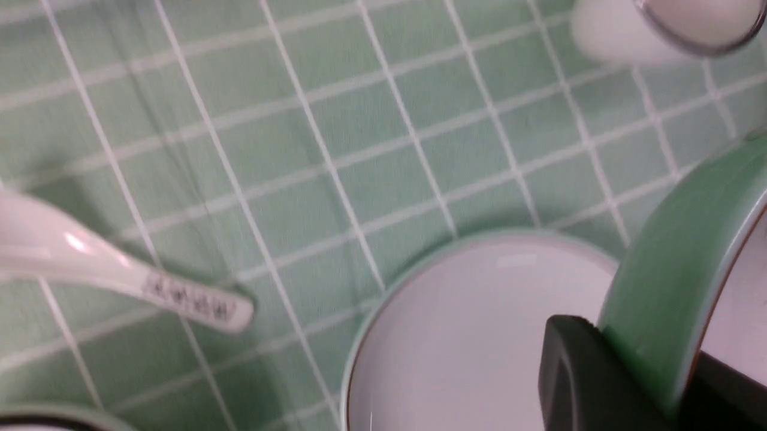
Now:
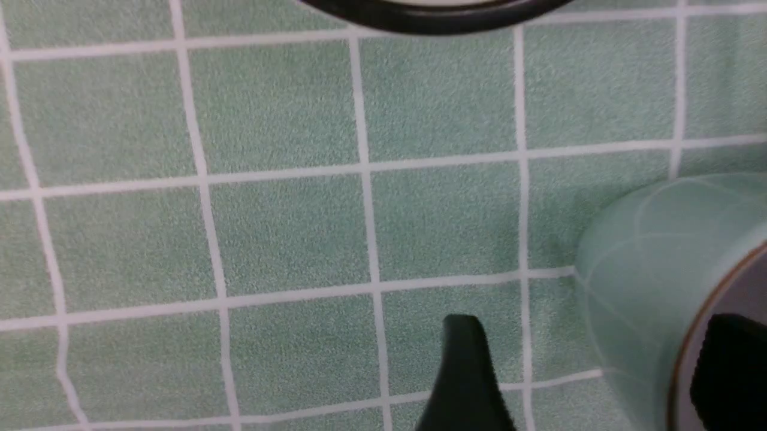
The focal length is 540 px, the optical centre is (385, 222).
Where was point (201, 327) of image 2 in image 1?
out of view
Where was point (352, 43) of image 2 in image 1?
out of view
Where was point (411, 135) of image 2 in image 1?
out of view
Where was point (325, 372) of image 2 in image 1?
out of view
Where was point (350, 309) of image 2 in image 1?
out of view
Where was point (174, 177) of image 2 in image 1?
out of view
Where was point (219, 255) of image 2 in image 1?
out of view
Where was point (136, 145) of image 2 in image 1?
out of view
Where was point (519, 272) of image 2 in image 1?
out of view
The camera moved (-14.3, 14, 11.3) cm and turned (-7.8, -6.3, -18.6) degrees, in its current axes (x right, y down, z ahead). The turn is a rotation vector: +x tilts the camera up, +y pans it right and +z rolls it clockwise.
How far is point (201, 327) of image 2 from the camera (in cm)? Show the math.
Match in image 1: out of view, so can't triangulate
Depth by eye ≈ 17.2 cm
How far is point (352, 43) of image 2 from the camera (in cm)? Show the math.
Match in image 1: out of view, so can't triangulate
Depth by eye ≈ 15.7 cm
